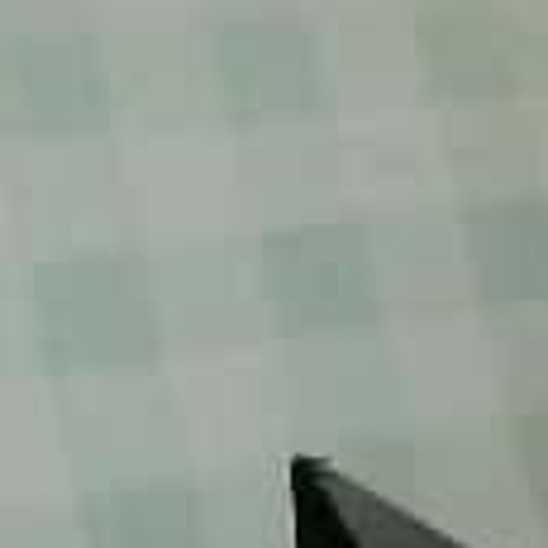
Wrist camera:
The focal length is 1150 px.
1. Tell me the distance from the viewpoint to the point at (159,483). Answer in centimeters.
35.0 cm.
2. Determine whether the point at (50,69) is located at a distance greater than 60 cm from the camera. (yes/no)
No.
3. Tell me the distance from the viewpoint to the point at (197,493). Answer in centimeters.
35.4 cm.
